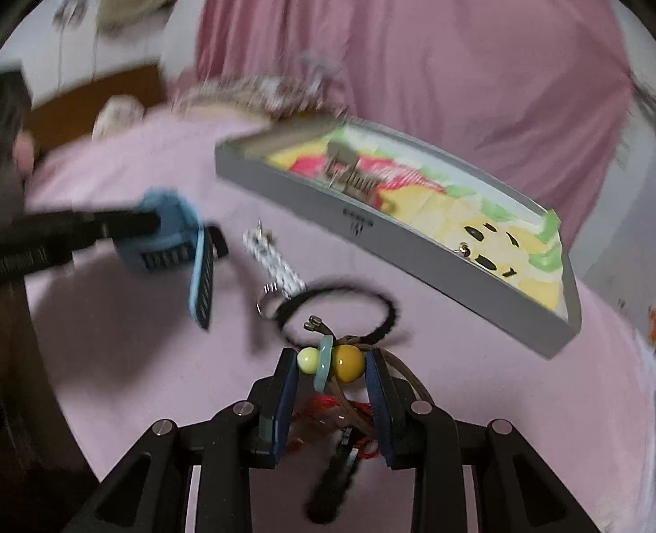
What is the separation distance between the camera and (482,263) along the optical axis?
0.207 metres

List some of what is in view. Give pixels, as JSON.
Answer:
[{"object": "yellow-beaded black cord bracelet", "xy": [349, 361]}]

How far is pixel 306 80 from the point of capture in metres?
1.188

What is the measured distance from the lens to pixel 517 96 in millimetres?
747

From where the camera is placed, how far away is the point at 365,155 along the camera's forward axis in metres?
0.345

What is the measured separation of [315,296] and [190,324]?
0.073 m

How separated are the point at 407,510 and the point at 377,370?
0.229ft

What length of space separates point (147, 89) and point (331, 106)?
6.198 ft

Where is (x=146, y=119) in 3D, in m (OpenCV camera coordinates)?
(-1.417, -1.192, 1.565)

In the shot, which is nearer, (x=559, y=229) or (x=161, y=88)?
(x=559, y=229)

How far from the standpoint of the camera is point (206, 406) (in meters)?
0.103

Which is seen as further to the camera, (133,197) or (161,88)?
(161,88)

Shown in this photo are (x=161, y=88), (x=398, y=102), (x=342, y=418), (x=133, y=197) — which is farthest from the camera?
(x=161, y=88)

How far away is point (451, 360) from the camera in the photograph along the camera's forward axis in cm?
13.9

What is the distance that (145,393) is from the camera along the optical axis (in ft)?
0.327

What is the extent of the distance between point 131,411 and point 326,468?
0.095 meters

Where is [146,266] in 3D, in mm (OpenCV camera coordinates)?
(-112, -2, 142)

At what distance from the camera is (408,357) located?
138 millimetres
